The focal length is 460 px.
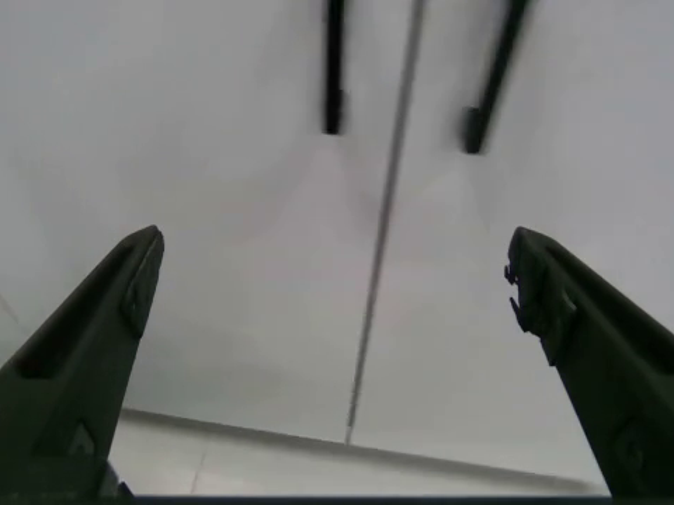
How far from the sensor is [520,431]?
49.3 cm

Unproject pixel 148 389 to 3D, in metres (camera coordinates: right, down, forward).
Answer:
(-0.235, 0.170, 0.551)

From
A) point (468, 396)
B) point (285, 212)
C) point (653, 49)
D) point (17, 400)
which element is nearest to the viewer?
point (17, 400)

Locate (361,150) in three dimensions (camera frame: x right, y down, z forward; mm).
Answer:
(13, -60, 273)

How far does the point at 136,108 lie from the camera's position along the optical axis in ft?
0.866

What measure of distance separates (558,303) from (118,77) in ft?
0.831

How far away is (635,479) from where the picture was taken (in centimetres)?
7.9

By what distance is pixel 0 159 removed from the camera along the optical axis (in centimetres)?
30.4

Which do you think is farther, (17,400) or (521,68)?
(521,68)

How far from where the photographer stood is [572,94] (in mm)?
240

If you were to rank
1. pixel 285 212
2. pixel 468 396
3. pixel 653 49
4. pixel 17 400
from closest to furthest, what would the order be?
1. pixel 17 400
2. pixel 653 49
3. pixel 285 212
4. pixel 468 396

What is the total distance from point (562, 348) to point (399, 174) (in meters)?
0.195

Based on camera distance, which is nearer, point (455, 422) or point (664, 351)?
point (664, 351)

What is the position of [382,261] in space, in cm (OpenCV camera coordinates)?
(3.1, 0.7, 33.2)

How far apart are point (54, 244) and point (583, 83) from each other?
15.44 inches

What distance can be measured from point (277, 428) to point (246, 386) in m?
0.114

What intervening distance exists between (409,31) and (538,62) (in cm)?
6.5

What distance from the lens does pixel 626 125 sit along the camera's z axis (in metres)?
0.248

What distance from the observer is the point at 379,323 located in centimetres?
38.2

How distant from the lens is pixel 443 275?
0.335m

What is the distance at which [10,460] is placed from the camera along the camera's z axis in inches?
2.24

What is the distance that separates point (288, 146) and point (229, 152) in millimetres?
38
